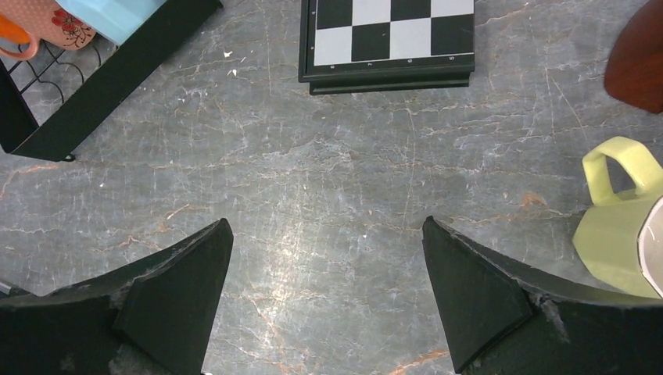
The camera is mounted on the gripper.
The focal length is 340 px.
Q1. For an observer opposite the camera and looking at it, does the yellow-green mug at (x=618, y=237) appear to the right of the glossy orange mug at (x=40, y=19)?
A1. no

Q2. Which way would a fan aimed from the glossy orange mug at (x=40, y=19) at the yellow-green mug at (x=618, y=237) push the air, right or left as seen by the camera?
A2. right

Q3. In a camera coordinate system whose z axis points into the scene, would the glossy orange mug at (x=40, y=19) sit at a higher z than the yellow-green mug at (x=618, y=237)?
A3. yes

